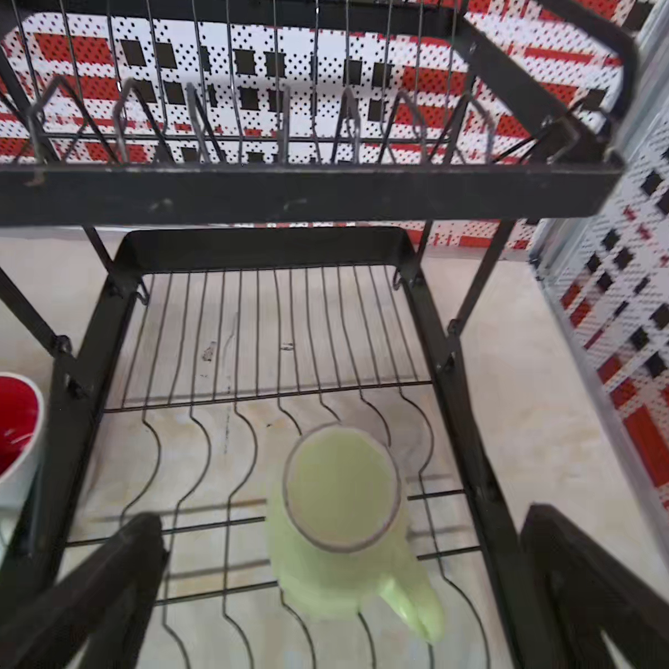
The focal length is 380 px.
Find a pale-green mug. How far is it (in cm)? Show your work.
Position in the image: (342, 510)
Opposite edges: (272, 567), (409, 524)
Apparent size = sqrt((409 - 272)**2 + (567 - 524)**2) = 144 px
True size ~ 6.9 cm
Depth = focal length * true size / apparent size = 380 * 6.9 / 144 = 18.2 cm
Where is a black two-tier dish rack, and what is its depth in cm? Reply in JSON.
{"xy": [208, 191], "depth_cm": 11.5}
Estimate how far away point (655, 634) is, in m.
0.060
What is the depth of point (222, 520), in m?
0.276
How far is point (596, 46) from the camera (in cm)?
36.5
